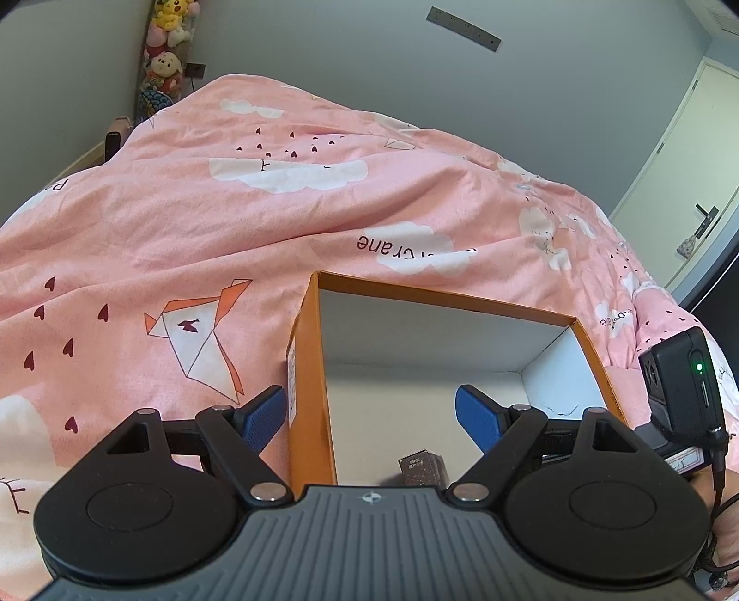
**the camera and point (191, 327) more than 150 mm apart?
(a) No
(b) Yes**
b

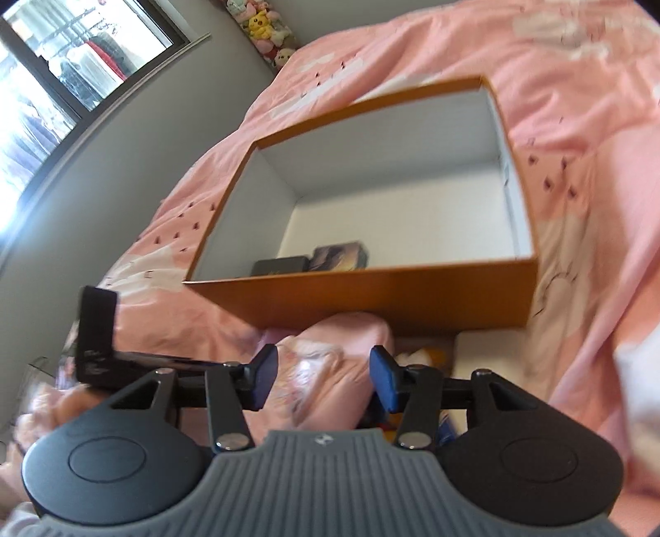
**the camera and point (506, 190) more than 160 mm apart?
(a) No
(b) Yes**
b

